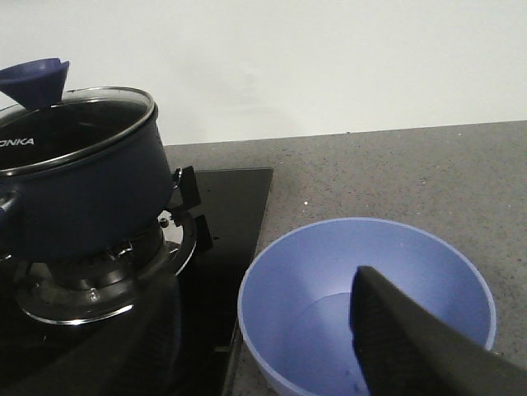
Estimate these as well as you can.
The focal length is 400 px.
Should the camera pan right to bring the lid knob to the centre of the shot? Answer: No.
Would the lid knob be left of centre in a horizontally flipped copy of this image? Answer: No.
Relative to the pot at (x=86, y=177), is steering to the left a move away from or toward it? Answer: Toward.
